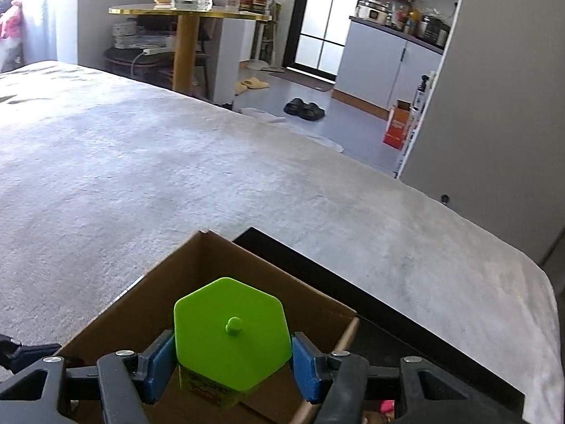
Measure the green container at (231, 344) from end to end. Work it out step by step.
Physical size ≈ 4.3 cm
Endpoints: (196, 290), (265, 379)
Size in pixels = sqrt((265 - 196)^2 + (379 - 290)^2) = 113 px
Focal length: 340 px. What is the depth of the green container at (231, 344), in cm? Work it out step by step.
Distance from the camera = focal length * physical size / size in pixels = 340 * 4.3 / 113 = 12.9 cm
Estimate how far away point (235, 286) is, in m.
0.14
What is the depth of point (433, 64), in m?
1.75
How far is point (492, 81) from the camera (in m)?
0.89
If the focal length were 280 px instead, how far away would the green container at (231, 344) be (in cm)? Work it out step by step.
Distance from the camera = focal length * physical size / size in pixels = 280 * 4.3 / 113 = 10.7 cm
